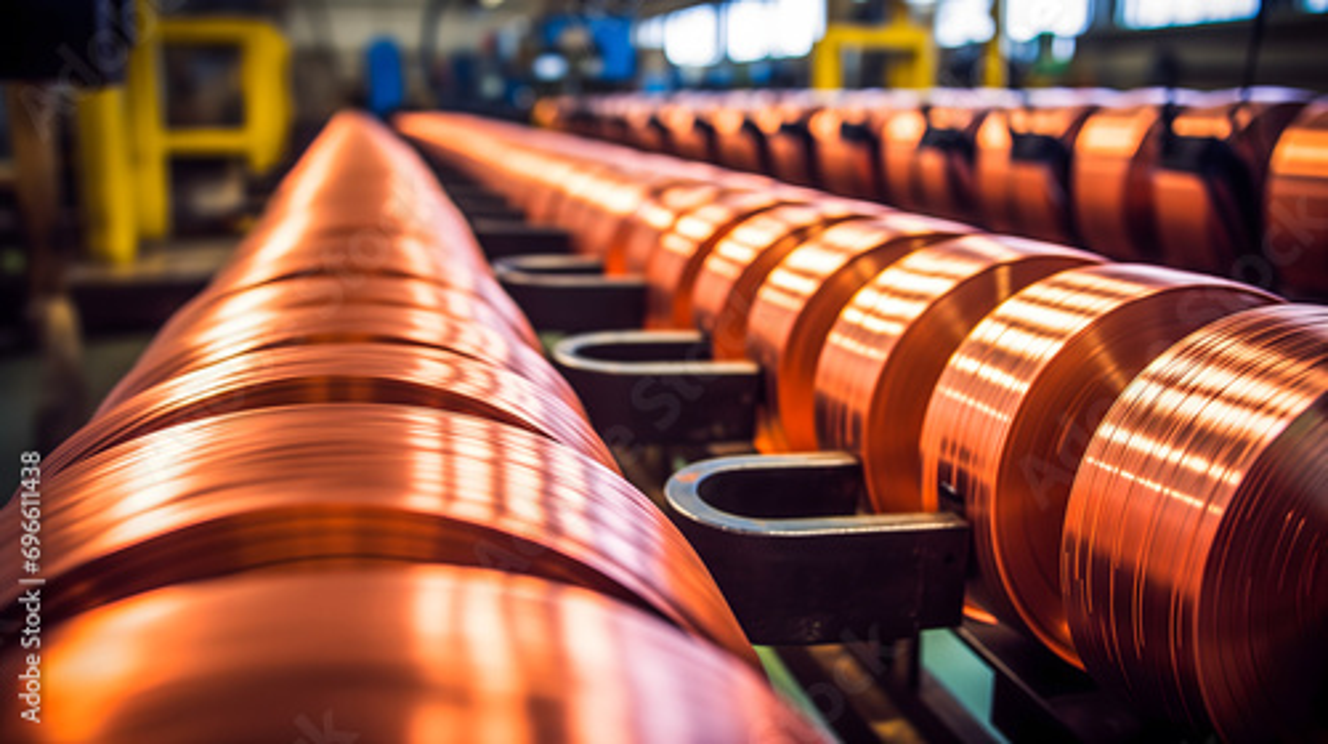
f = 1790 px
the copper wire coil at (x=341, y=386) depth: 5 ft.
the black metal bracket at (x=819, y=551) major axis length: 1 ft.
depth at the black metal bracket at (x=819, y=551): 6 ft.
